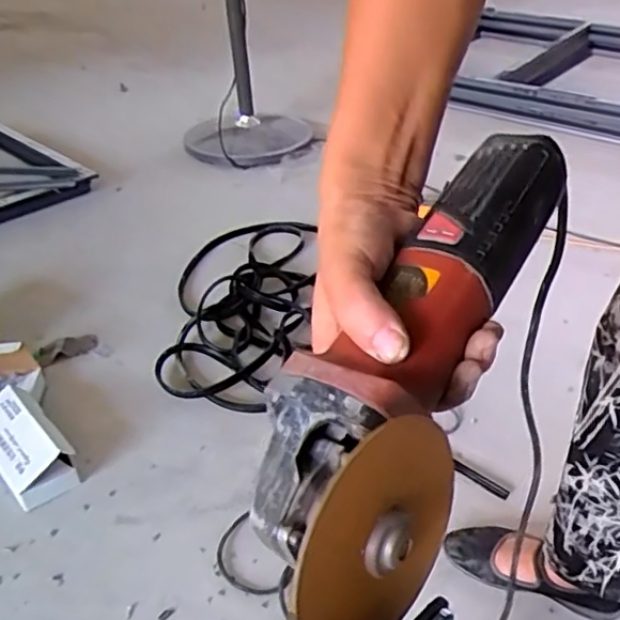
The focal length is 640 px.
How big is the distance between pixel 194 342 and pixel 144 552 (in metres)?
0.544

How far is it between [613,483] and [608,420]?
0.087m

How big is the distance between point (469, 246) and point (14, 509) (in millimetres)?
962

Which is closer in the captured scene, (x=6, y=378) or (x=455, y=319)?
(x=455, y=319)

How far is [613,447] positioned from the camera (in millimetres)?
592

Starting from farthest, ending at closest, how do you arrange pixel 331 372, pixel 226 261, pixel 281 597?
pixel 226 261, pixel 281 597, pixel 331 372

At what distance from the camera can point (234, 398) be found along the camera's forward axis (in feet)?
4.092

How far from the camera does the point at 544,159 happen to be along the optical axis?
13.93 inches

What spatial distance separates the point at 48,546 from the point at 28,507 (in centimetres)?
7.9

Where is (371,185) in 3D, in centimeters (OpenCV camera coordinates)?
(3.4, -6.6, 35.4)

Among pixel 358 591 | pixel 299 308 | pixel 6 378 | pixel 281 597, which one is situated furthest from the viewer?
pixel 299 308

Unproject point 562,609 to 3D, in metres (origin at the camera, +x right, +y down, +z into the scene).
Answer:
(0.360, 0.427, 0.856)

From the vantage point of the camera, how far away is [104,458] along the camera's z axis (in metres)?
1.149

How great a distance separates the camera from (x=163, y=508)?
104.9 centimetres

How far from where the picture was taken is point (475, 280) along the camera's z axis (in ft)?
1.033

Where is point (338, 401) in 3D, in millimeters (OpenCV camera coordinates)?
(12, 39, 268)

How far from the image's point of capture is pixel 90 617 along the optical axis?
2.911ft

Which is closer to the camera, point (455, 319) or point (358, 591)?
point (358, 591)

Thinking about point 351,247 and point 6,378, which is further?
point 6,378

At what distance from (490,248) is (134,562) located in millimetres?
845

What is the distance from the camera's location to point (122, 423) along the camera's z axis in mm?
1221

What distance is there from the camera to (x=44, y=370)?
1.318m

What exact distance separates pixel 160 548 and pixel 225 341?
0.517 m
